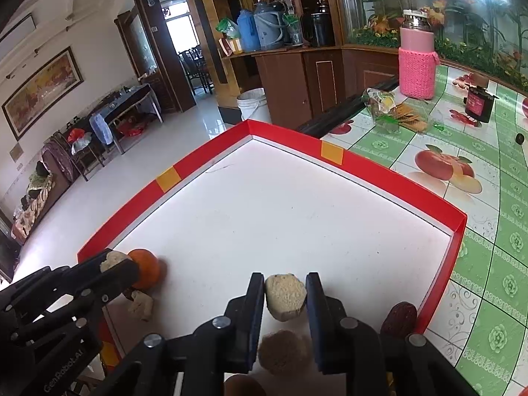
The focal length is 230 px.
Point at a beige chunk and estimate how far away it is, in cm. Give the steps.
Pixel: (286, 296)
Opposite edges: (284, 273), (288, 320)
Size in the image = √((288 − 284)² + (320 − 273)²) = 47 px
Real size ≈ 2.5 cm
Depth = focal length × real size ÷ size in the image = 230 × 2.5 ÷ 47 = 12.2 cm
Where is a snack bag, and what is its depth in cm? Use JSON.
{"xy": [393, 111], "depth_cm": 23.9}
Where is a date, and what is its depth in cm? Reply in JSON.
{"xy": [399, 318], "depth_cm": 11.2}
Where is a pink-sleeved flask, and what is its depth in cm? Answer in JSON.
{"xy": [417, 59], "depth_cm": 27.5}
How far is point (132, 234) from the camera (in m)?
0.208
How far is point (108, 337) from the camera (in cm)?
12.7
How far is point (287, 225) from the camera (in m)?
0.185
